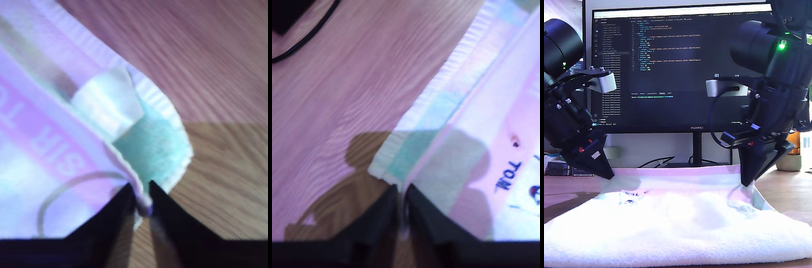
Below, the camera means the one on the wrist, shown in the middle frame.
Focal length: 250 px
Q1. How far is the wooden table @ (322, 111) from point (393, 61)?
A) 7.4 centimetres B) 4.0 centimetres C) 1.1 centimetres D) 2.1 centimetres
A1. A

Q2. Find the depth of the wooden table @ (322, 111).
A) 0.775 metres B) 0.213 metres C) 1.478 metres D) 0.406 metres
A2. B

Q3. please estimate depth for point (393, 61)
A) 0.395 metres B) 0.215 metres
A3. B

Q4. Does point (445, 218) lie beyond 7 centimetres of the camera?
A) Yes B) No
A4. A

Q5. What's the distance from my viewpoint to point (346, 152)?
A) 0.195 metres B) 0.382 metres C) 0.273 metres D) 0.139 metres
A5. A

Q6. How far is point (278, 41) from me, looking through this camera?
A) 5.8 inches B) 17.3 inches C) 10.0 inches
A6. C

